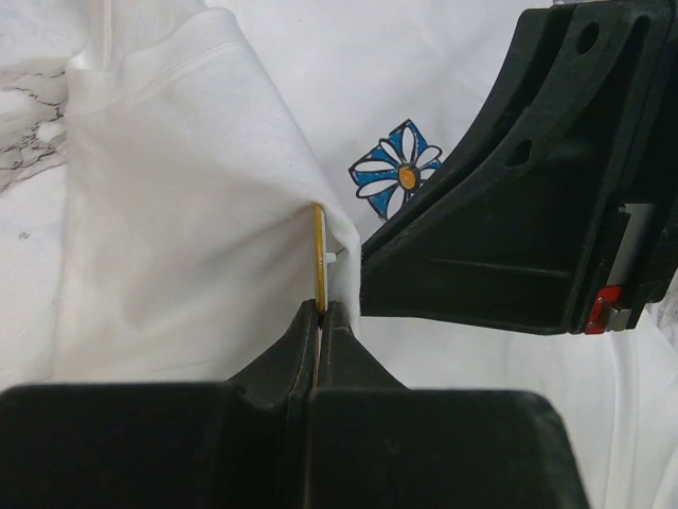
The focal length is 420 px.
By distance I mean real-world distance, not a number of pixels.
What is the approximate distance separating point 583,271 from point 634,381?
31.1cm

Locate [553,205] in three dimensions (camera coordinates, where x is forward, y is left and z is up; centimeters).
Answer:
(13.0, -6.7, 1.7)

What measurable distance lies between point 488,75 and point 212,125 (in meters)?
0.285

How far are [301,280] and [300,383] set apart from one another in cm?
9.9

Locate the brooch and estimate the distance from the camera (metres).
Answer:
(319,255), 0.140 metres

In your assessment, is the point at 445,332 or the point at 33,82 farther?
the point at 445,332

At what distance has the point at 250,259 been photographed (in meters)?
0.184

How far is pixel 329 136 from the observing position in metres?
0.290

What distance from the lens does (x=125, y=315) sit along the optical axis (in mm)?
208

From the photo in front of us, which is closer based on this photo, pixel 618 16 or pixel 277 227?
pixel 618 16

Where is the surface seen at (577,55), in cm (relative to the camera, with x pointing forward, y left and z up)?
(11.2, -6.4, 5.5)

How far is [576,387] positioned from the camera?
1.098ft

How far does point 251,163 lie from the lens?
0.170m

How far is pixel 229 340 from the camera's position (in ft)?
0.644

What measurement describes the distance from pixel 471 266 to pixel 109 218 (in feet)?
0.598

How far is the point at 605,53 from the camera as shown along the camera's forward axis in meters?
0.103

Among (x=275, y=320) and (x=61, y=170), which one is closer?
(x=275, y=320)

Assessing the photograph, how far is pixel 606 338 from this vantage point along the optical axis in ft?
1.174
